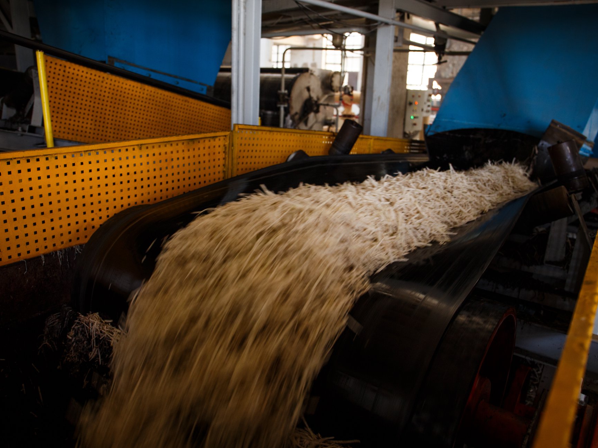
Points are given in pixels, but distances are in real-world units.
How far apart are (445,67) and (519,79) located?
44.6 ft

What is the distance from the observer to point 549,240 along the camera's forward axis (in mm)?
2793

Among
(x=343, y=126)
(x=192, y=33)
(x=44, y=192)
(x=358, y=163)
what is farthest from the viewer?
(x=192, y=33)

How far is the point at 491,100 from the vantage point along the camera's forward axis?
5.20 metres

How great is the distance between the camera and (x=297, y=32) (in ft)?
27.5

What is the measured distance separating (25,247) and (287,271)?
4.98 feet

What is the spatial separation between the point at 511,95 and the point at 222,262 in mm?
4995

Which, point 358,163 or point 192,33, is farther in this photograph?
point 192,33

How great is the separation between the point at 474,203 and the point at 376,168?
97cm

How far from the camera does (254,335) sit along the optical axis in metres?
1.22

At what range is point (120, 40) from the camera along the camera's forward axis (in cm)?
465

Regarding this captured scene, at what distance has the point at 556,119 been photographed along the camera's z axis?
15.4 ft

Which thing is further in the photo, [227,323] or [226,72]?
[226,72]

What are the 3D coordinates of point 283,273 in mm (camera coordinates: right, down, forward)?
(-53, 166, 1350)

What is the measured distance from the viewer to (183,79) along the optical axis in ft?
17.7

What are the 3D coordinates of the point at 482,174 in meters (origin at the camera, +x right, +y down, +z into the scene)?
(1.49, -0.40, 3.28)

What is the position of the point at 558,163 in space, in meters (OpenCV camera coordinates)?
(2.00, -0.46, 3.12)

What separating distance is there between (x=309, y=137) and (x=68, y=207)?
2.50m

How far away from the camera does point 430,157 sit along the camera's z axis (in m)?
4.78

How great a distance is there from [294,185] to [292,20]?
240 inches

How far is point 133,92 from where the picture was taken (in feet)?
13.1

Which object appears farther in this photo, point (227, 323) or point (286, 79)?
point (286, 79)

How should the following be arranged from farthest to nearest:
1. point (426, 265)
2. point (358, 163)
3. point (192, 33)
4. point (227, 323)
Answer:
point (192, 33)
point (358, 163)
point (426, 265)
point (227, 323)
